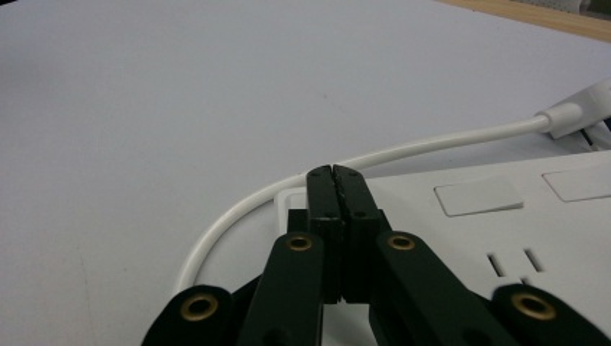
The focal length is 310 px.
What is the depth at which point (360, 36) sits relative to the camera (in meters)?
0.254

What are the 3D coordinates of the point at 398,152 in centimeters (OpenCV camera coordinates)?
(4.3, -0.9, 14.4)

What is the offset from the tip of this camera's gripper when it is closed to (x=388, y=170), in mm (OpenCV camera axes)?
(34, -7, 48)

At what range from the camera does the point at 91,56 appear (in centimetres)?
25.7

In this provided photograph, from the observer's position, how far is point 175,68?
0.779 ft

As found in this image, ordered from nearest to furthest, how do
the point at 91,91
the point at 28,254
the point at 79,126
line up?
the point at 28,254
the point at 79,126
the point at 91,91

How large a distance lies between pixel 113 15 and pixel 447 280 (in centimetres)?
37.8

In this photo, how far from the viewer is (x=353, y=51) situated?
0.788 feet

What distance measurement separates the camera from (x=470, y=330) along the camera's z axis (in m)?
0.046

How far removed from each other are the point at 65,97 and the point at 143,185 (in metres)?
0.119

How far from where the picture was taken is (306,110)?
0.196m

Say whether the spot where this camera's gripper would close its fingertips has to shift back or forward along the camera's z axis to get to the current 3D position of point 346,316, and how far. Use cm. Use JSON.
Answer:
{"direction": "back", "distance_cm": 2.2}

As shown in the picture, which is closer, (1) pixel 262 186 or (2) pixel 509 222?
(2) pixel 509 222

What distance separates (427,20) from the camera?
0.874 ft

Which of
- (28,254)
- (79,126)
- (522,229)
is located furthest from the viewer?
(79,126)

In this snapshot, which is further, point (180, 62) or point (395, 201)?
point (180, 62)

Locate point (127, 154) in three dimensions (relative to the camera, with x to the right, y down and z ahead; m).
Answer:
(-0.102, -0.010, 0.179)

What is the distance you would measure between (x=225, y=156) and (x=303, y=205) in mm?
88

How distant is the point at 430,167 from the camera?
0.161 m

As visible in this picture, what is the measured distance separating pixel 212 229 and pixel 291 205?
0.055m

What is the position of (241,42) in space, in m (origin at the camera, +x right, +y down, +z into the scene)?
(-0.053, -0.108, 0.259)

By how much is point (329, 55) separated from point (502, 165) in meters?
0.153

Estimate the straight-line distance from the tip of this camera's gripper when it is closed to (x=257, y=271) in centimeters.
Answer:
4.7

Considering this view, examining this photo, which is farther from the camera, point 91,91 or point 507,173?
point 91,91

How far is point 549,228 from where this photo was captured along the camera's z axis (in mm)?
108

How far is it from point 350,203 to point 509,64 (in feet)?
0.684

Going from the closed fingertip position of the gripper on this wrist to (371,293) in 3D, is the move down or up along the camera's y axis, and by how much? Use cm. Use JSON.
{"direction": "down", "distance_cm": 2.2}
